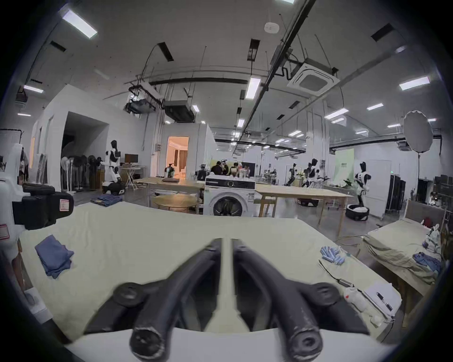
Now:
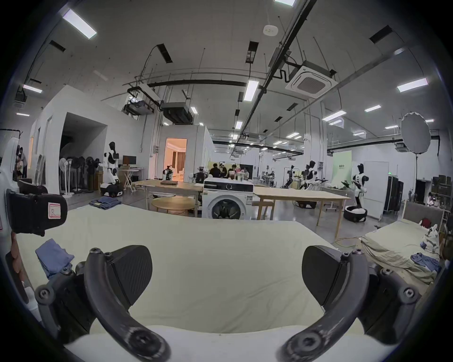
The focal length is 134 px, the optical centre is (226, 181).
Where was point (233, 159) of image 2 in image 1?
[235, 157]
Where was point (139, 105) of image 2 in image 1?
[140, 103]
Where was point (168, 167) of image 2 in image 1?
[170, 165]
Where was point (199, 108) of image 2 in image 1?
[201, 106]
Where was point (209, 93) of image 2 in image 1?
[211, 91]
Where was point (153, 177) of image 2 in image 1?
[155, 175]
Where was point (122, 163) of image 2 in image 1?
[124, 162]
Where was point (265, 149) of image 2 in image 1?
[267, 147]
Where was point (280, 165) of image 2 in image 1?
[282, 163]
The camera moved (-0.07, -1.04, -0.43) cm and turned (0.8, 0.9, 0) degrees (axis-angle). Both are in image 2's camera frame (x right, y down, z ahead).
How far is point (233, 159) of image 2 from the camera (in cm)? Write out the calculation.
Same point in image 1: (235, 157)
Lens distortion: small
With the camera's turn undone = (235, 157) rotated by (-0.8, -0.9, 0) degrees = (233, 159)
Disparity in x = 233 - 233 = 0 px, too small to triangulate
Depth ≈ 811.2 cm
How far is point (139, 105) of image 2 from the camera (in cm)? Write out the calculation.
Same point in image 1: (140, 103)
Lens distortion: too large to triangulate
Depth ≈ 407.3 cm
